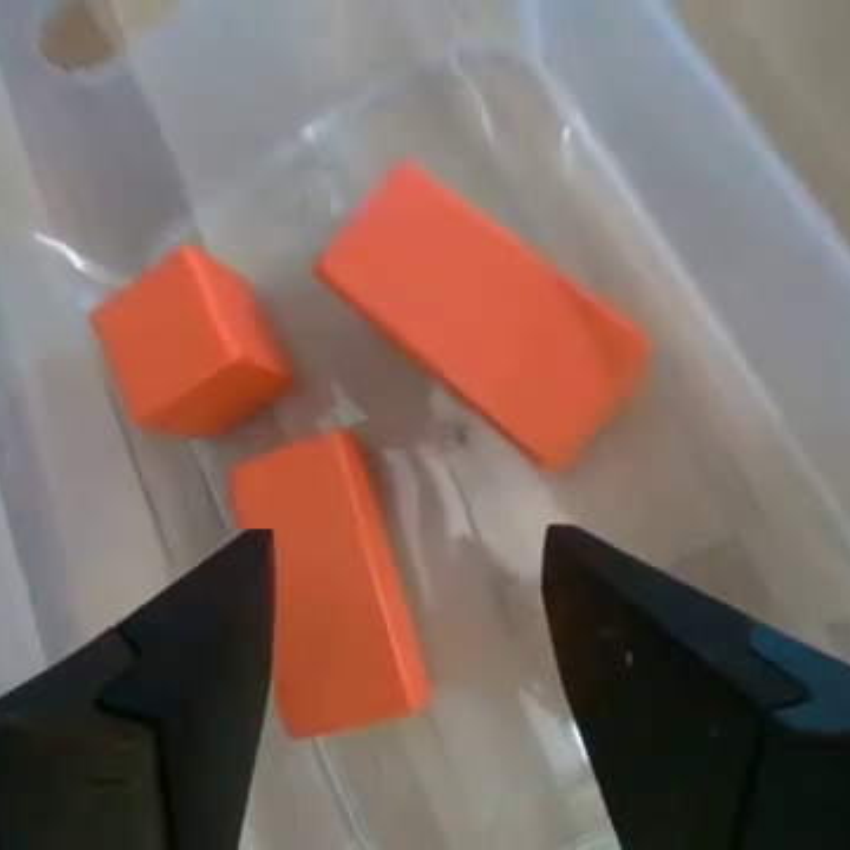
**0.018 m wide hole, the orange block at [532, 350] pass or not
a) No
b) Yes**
a

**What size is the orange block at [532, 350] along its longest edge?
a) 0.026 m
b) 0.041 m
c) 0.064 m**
c

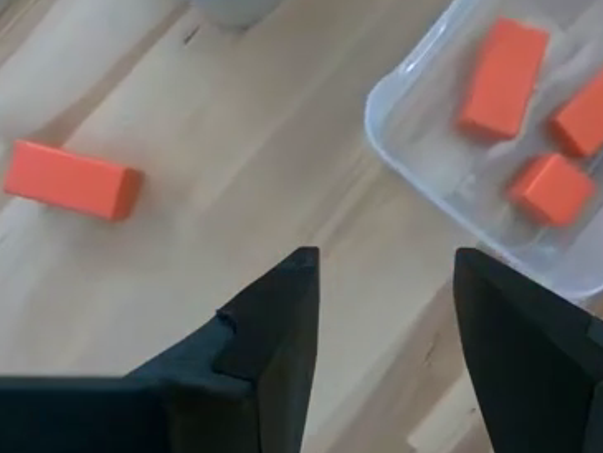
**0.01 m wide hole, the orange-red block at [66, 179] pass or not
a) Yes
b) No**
b

